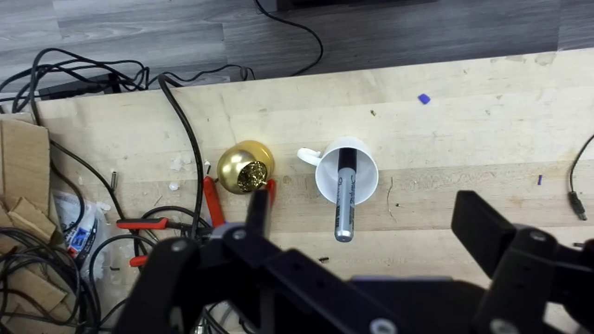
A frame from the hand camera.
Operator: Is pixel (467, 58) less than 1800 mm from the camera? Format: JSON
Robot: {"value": true}
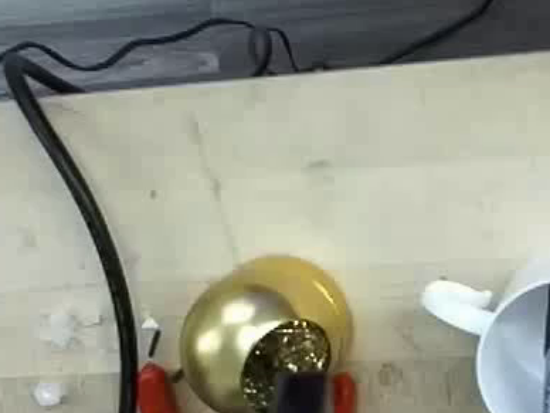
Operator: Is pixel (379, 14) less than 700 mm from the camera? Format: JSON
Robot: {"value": false}
